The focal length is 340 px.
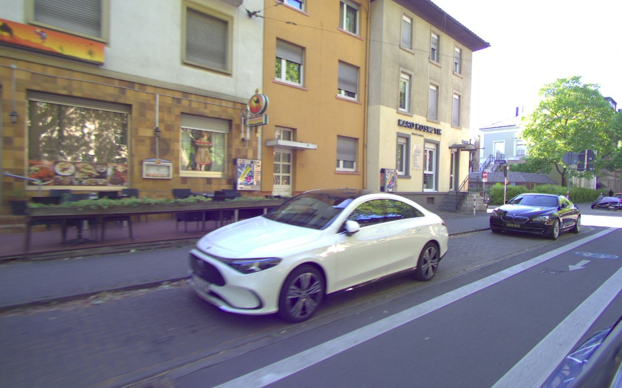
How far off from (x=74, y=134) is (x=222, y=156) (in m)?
4.22

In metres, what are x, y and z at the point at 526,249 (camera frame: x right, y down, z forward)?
(5.43, 1.35, 8.73)

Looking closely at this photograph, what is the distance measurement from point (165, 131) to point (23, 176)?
351 centimetres

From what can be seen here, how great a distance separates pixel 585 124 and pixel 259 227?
162ft

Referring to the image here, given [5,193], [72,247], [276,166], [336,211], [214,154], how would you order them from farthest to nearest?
[276,166] > [214,154] > [5,193] > [72,247] > [336,211]

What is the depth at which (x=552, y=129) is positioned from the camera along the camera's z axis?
126 feet

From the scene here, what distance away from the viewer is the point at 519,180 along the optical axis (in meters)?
31.4

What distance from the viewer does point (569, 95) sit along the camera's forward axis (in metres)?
38.2

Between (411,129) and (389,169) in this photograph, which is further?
(411,129)

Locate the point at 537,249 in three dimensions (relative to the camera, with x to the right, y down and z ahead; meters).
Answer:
(5.70, 1.35, 8.74)

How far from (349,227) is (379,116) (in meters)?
11.7

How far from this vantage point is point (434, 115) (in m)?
18.4

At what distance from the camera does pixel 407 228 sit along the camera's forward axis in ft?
17.5

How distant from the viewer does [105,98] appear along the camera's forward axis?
872 cm

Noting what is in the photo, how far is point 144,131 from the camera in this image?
939 cm

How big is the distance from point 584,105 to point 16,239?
46.4m

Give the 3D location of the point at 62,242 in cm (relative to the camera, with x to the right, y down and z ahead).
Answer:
(-445, 84, 603)

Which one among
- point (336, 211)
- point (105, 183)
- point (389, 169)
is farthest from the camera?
point (389, 169)

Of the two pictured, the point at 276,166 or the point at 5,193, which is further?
the point at 276,166

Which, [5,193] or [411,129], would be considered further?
[411,129]

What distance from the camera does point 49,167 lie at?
27.1ft

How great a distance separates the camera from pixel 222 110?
1096 cm

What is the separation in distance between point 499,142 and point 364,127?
41287mm
